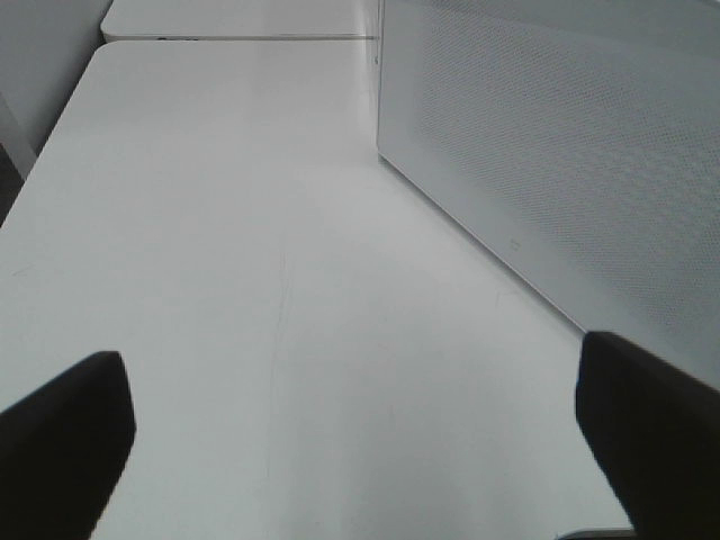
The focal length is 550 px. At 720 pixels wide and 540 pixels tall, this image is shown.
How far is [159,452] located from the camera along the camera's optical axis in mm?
371

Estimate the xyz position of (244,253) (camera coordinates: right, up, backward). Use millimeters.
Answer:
(-98, -7, -481)

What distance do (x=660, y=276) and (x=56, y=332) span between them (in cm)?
42.5

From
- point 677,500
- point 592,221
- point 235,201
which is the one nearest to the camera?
point 677,500

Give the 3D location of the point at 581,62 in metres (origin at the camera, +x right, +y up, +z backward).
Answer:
(0.126, 0.103, -0.316)

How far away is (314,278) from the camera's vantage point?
18.25 inches

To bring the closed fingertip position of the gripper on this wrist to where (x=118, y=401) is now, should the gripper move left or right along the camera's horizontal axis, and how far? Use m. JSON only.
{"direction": "left", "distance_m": 0.049}

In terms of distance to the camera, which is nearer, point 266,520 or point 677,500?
point 677,500

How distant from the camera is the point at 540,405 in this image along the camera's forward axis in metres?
0.390

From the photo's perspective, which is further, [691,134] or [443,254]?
[443,254]

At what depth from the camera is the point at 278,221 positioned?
19.93 inches

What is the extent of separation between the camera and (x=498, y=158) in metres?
0.407

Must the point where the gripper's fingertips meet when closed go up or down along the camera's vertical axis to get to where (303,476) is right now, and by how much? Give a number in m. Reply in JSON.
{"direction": "down", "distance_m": 0.117}

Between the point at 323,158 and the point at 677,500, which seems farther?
the point at 323,158

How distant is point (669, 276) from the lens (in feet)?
1.073

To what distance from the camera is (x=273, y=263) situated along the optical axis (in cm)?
47.3

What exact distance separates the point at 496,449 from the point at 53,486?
0.327 metres

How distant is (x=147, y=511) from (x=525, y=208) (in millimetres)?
323

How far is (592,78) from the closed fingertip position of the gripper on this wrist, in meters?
0.267

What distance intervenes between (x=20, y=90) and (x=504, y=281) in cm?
50.8

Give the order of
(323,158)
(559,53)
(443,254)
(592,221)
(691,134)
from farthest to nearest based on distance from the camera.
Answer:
(323,158)
(443,254)
(592,221)
(559,53)
(691,134)

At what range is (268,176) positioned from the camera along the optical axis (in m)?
0.545

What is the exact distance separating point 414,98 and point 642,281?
0.227 m

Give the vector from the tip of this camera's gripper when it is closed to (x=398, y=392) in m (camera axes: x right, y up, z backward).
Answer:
(0.029, -0.073, -0.276)

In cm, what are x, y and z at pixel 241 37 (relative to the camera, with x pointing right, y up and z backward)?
(-14.8, 26.4, -71.0)

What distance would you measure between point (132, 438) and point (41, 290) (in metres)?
0.395

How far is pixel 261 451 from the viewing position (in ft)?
1.215
